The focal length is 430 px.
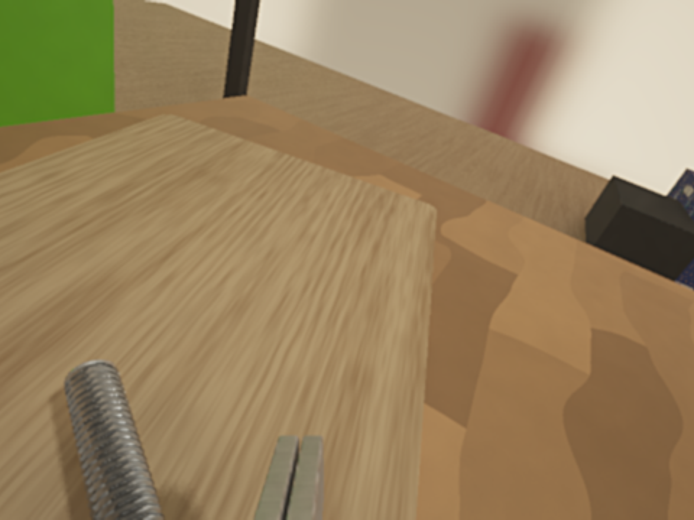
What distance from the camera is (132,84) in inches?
99.47

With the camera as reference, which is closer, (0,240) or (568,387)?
(0,240)

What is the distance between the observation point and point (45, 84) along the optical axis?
0.550m

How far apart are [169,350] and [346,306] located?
0.094 meters

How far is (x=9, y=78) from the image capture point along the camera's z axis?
20.13 inches

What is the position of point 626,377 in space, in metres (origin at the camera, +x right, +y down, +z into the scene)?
(0.168, 0.071, 0.262)

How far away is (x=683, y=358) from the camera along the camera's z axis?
0.299m

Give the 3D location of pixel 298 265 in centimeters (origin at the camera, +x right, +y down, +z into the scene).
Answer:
(-2.9, 0.3, 26.0)

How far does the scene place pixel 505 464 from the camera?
0.608ft

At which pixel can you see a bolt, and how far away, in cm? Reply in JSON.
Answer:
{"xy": [109, 445], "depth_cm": 11.9}

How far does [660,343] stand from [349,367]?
0.245 m

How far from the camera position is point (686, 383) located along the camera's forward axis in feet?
0.902

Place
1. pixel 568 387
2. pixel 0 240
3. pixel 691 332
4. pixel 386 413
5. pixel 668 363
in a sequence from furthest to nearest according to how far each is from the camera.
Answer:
pixel 691 332 > pixel 668 363 > pixel 568 387 > pixel 0 240 > pixel 386 413

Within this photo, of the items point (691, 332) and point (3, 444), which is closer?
point (3, 444)

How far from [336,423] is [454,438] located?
5.4cm

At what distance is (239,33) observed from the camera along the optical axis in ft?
5.897

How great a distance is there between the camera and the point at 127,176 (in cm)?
28.9

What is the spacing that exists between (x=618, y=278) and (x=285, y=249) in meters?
0.300
